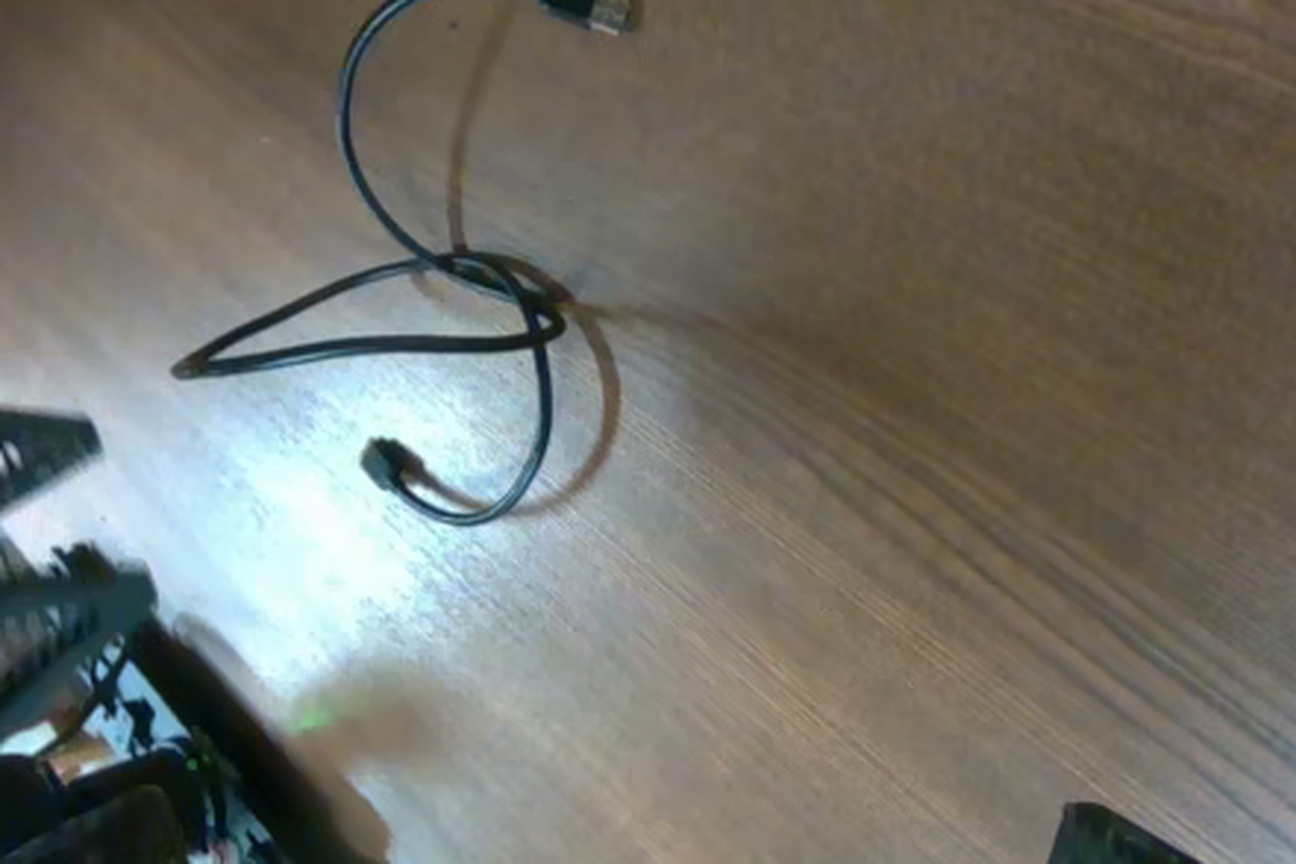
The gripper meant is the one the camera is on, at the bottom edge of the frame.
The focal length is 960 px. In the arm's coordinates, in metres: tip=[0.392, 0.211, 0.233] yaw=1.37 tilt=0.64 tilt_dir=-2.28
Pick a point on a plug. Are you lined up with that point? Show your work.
Plug: pixel (609, 16)
Going straight down, the gripper lands at: (1050, 529)
Gap right in the image ≈ -0.165 m
Gap up in the image ≈ 0.182 m
Image right, in the arm's axes = (cos(yaw), sin(yaw)) = (cos(1.37), sin(1.37)) = (0.199, 0.980)
Image up, in the arm's axes = (-sin(yaw), cos(yaw)) = (-0.980, 0.199)
Move = gap right * image right + gap up * image up = -0.165 * (0.199, 0.980) + 0.182 * (-0.980, 0.199) = (-0.211, -0.125) m
Target = tip + move = (0.392, 0.211) + (-0.211, -0.125) = (0.181, 0.086) m
Length of the move = sqrt((-0.211)^2 + (-0.125)^2) = 0.245 m
Lined up (within 0.02 m)? 0.245 >= 0.02, so no
